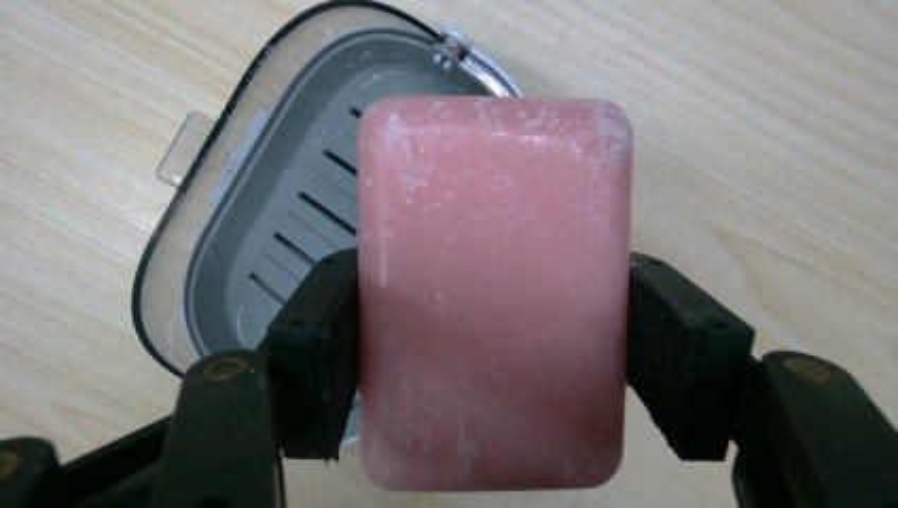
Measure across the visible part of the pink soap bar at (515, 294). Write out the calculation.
Physical size ≈ 4.6 cm
Edges: (361, 294), (625, 294)
Size in pixels = 625 − 361 = 264 px
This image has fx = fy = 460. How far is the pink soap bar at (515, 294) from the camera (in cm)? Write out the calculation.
Distance = focal length × physical size / size in pixels = 460 × 4.6 / 264 = 8.0 cm
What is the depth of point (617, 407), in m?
0.080
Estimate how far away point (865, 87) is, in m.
0.174
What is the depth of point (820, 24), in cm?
17.2
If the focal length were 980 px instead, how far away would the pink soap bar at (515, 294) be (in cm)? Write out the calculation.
Distance = focal length × physical size / size in pixels = 980 × 4.6 / 264 = 17.1 cm
